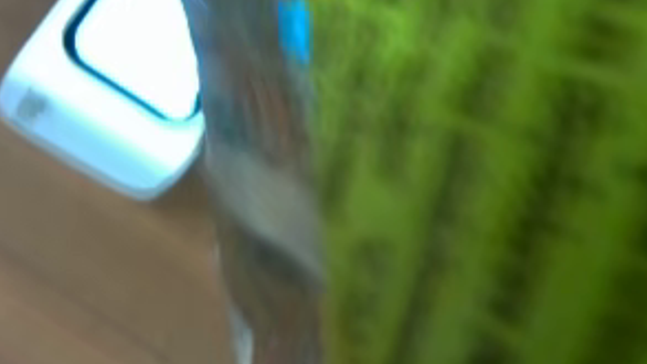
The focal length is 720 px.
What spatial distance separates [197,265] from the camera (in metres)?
0.406

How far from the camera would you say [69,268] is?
0.376 meters

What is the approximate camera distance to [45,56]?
12.71 inches

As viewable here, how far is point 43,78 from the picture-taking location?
32.4cm

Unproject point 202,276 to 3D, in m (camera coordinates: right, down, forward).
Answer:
(-0.064, 0.051, 0.406)

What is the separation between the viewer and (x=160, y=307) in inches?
15.50

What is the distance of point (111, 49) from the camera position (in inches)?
12.90

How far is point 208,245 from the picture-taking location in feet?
1.345

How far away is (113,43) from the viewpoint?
32.7 centimetres

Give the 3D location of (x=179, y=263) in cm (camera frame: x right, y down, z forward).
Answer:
(-7.5, 4.3, 40.2)

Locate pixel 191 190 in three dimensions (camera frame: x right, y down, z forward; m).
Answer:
(-0.071, 0.004, 0.409)

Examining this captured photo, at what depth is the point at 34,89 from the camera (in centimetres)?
32.6
